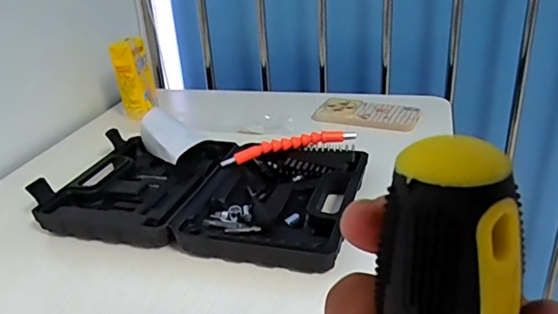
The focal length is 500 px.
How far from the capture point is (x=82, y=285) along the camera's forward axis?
0.471 metres

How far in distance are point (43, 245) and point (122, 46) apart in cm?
38.5

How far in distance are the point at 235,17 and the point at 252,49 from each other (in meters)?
0.078

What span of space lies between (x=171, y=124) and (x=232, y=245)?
0.967 ft

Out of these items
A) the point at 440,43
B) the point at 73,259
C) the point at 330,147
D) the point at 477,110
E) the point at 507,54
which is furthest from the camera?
the point at 477,110

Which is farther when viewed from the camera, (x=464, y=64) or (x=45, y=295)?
(x=464, y=64)

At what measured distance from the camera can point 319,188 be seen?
1.789 feet

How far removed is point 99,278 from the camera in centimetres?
47.9

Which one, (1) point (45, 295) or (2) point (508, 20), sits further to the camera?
(2) point (508, 20)

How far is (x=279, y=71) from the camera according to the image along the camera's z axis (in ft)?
3.450

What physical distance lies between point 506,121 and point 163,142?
973mm

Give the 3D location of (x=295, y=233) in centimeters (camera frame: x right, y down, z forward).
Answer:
(1.7, 7.6, 49.4)

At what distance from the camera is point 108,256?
51.3 centimetres

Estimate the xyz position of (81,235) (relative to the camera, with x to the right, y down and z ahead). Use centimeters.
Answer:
(-21.6, 8.5, 54.2)

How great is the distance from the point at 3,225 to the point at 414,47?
0.801 metres

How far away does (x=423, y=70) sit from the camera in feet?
3.423

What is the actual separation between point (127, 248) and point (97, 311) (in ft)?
0.309

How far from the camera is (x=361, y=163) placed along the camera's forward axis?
600 millimetres

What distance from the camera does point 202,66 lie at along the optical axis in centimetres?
112.2

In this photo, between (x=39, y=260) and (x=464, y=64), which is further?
(x=464, y=64)

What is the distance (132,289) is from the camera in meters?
0.462

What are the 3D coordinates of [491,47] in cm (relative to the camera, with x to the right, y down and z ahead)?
(48.3, -24.9, 112.4)

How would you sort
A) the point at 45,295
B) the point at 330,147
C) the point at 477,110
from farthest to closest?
the point at 477,110 > the point at 330,147 > the point at 45,295
